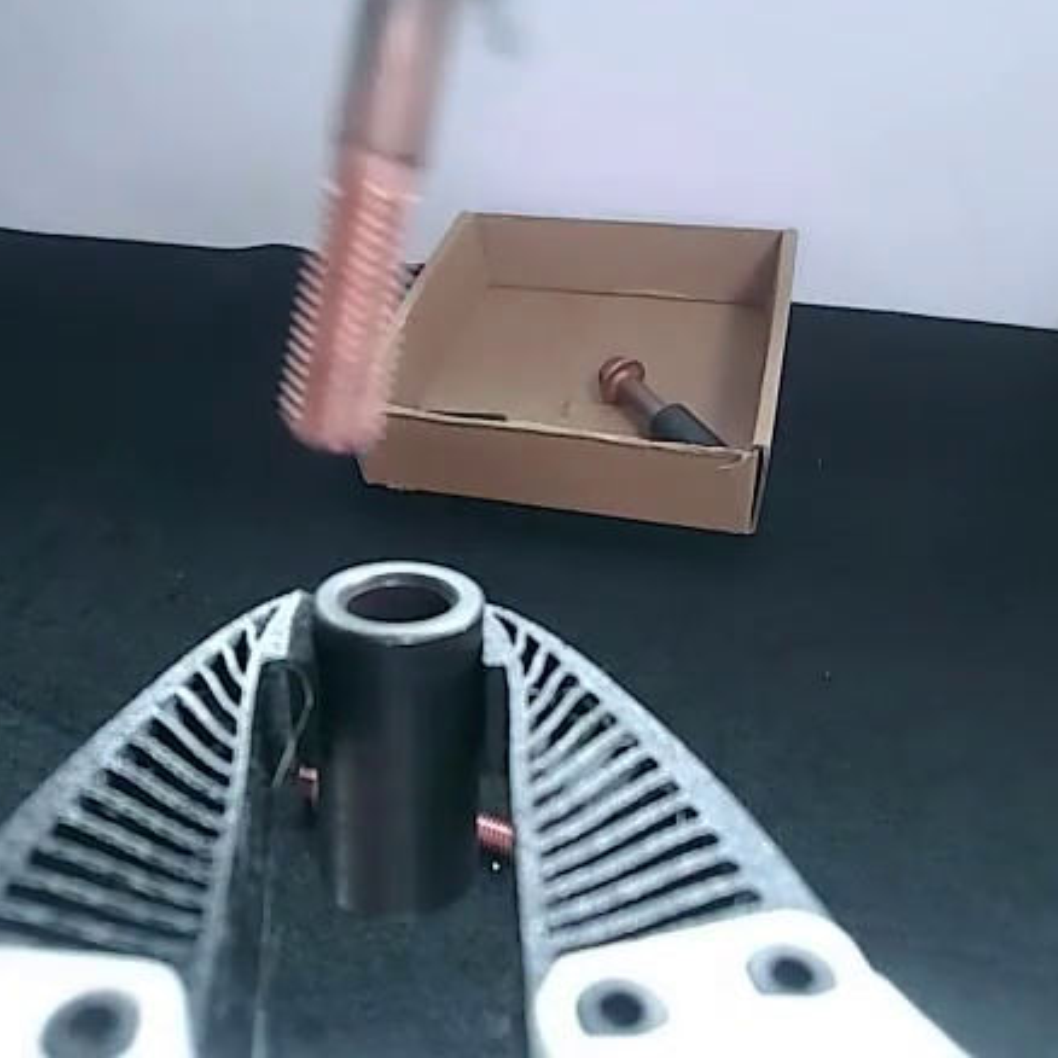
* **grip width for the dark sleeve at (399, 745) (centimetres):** 2
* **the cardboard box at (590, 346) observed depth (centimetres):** 50
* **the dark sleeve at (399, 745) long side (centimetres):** 4
